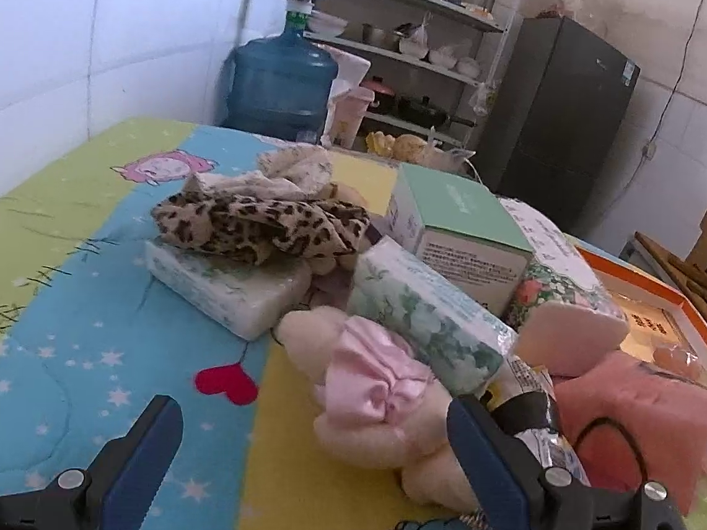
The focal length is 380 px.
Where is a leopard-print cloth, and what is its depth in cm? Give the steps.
Location: (240, 227)
Edge pixels: (258, 263), (261, 199)
Size in the image = sqrt((261 - 258)**2 + (263 - 199)**2) = 64 px
Actual size ~ 2.9 cm
Distance from the camera = focal length * actual size / size in the image = 380 * 2.9 / 64 = 17.2 cm
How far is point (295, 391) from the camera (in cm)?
16.0
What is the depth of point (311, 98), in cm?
83.9
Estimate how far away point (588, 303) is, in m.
0.167
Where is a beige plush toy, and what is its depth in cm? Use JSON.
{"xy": [384, 405], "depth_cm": 11.6}
